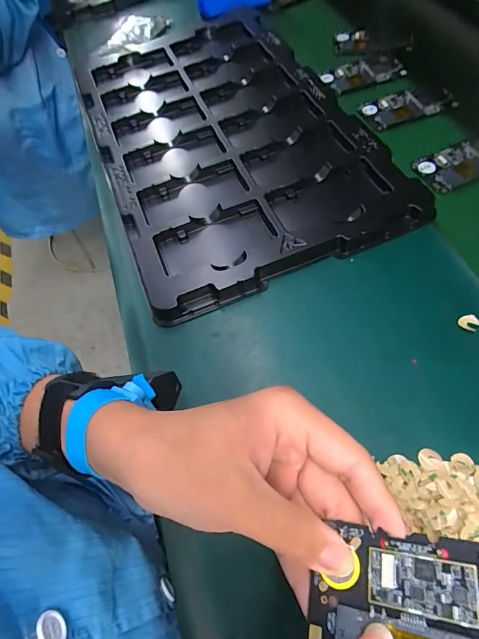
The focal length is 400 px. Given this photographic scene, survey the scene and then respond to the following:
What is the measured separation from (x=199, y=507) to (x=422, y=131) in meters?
0.55

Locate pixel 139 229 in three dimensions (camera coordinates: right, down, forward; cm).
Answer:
(-11.9, -10.7, 47.9)

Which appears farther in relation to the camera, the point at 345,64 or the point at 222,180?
the point at 345,64

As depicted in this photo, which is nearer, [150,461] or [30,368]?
[150,461]

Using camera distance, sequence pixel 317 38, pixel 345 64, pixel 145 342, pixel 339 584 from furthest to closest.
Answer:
1. pixel 317 38
2. pixel 345 64
3. pixel 145 342
4. pixel 339 584

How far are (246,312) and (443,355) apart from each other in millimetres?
193

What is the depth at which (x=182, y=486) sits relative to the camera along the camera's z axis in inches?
7.30

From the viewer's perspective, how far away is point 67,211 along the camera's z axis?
3.804 feet

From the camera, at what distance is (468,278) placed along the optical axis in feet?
1.30

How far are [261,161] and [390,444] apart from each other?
1.279 ft

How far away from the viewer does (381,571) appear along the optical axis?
0.18 meters

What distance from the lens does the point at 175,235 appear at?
47.8 cm

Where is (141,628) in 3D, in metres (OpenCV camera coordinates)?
(-0.069, 0.219, 0.274)

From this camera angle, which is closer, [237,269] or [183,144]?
[237,269]

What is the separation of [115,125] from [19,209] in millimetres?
713

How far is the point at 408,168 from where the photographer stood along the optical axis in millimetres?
503

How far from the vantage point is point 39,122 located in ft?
3.17

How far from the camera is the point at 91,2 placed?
0.82 metres

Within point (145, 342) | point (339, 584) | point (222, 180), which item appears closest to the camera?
point (339, 584)

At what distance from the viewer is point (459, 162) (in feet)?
1.64

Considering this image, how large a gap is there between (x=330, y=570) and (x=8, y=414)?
0.730 ft

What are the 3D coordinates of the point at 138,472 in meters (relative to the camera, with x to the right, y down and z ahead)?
(-0.051, 0.077, 0.198)

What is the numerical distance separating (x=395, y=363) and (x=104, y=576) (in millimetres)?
290
